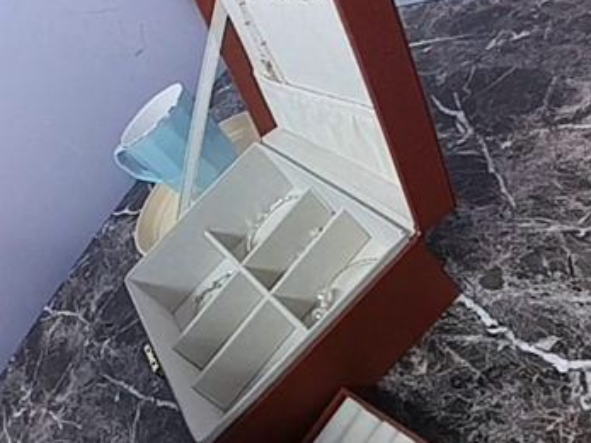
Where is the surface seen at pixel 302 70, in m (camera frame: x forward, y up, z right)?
(0.381, 0.100, 0.004)

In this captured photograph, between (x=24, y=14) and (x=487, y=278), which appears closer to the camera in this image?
(x=487, y=278)

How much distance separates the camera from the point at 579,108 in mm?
376

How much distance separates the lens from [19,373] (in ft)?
2.18

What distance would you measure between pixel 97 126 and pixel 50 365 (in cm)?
36.4

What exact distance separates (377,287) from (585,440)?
0.442 feet

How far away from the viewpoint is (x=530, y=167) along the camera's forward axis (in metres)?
0.37

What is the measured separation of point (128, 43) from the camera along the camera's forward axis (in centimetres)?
83.8

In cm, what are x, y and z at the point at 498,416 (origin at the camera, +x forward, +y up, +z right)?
(27.4, -9.9, 10.4)

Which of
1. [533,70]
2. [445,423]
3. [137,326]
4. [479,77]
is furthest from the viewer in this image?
[137,326]

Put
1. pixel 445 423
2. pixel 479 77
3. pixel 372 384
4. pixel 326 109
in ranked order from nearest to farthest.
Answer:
1. pixel 445 423
2. pixel 372 384
3. pixel 326 109
4. pixel 479 77

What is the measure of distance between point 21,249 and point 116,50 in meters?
0.32

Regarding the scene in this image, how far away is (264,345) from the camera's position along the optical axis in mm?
394

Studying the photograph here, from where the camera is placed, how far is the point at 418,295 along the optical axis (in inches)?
12.80

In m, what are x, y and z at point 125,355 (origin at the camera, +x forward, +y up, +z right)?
(0.532, -0.126, -0.164)

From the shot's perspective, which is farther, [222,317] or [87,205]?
[87,205]

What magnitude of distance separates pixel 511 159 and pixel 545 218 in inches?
2.59

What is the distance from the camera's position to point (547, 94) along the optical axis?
406mm

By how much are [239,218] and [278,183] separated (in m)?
0.05

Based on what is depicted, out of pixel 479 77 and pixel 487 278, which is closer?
pixel 487 278

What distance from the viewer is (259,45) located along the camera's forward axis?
1.375ft

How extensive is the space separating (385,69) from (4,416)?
612mm

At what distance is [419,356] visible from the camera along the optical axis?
13.01 inches
